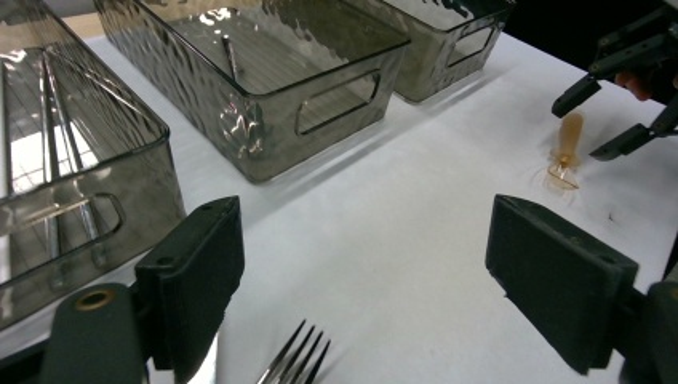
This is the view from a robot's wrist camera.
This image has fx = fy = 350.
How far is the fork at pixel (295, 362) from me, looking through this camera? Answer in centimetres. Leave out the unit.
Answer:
17.9
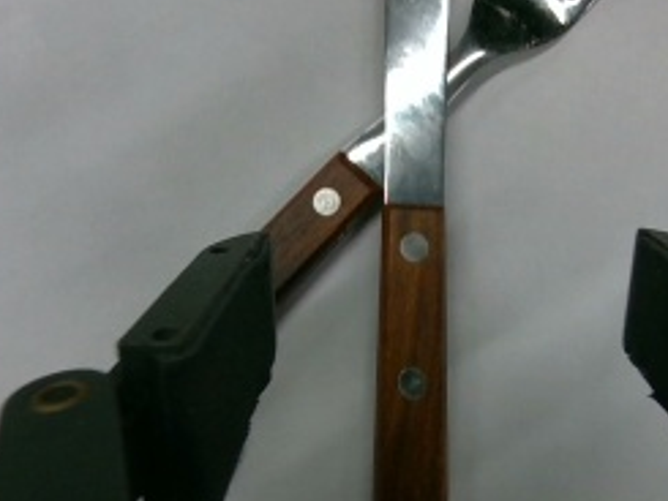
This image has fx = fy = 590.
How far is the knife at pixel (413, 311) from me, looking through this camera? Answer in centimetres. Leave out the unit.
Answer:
12.4
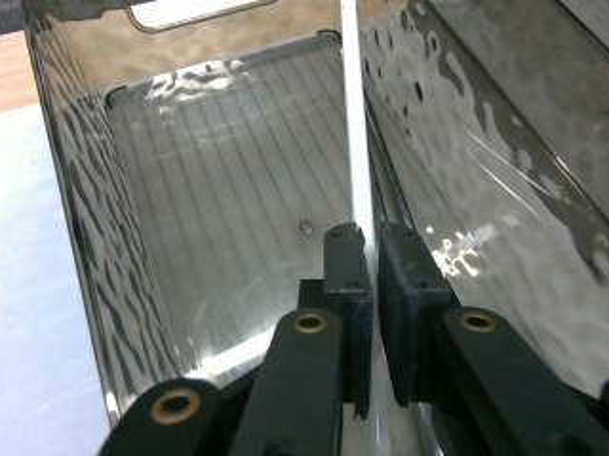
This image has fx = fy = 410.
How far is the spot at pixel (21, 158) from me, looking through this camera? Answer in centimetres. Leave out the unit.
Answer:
22.7
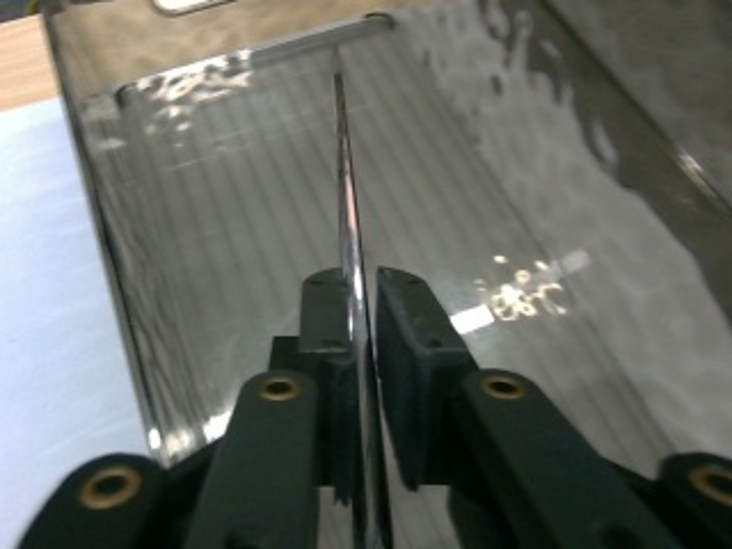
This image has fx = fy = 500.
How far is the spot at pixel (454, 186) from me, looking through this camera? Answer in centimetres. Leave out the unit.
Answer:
22.1
